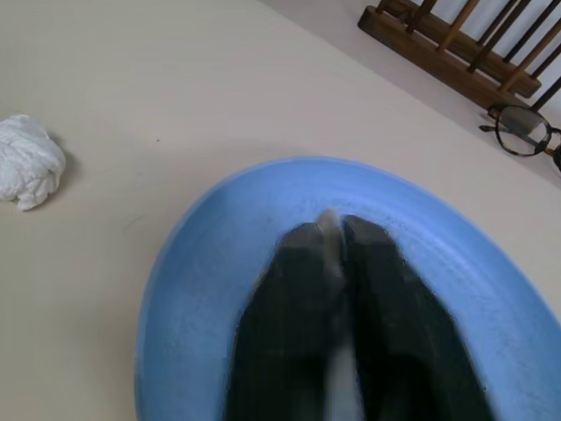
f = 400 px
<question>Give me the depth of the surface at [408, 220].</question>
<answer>22.5 centimeters</answer>
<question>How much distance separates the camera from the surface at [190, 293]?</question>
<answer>14.9 centimeters</answer>
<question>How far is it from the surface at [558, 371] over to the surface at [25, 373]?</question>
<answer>23.0 centimeters</answer>
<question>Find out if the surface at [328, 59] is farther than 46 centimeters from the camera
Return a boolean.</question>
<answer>false</answer>
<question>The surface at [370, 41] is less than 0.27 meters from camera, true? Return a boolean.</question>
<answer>false</answer>
